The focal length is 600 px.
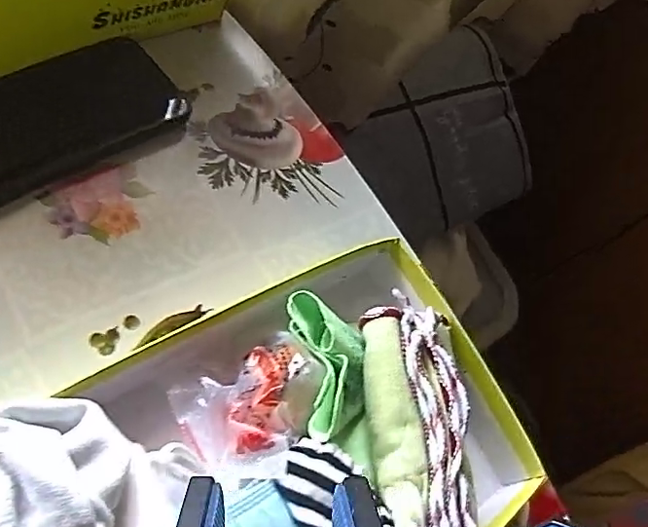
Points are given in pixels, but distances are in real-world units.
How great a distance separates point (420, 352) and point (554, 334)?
874 mm

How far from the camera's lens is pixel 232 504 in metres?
0.210

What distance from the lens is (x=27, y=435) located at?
0.570 feet

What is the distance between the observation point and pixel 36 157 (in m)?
0.277

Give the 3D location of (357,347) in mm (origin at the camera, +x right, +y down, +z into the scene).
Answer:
(16, 39, 276)

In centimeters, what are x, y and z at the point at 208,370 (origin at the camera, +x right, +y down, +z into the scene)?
(-5.0, 4.6, 25.4)

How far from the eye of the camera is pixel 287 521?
219 millimetres

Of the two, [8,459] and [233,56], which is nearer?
[8,459]

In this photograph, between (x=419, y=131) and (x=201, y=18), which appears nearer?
(x=201, y=18)

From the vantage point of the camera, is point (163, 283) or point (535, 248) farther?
point (535, 248)

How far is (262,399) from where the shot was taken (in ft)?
0.785

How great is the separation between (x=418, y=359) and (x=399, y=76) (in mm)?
291

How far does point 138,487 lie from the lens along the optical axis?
0.688 ft

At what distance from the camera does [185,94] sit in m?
0.350

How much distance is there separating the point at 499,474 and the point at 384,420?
0.099m

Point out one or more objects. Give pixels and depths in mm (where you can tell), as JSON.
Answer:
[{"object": "black-and-white striped sock", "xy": [316, 475], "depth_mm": 226}, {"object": "crinkly clear packet", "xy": [253, 397]}, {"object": "white glove", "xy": [24, 505], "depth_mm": 162}, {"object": "folded bright green cloth", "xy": [326, 354], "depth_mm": 259}, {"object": "green towel roll", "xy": [389, 412], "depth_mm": 258}, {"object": "shallow yellow-edged tray", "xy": [521, 446], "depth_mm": 293}]

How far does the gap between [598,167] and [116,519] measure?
89.3 centimetres

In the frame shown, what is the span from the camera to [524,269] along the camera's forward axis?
1046mm
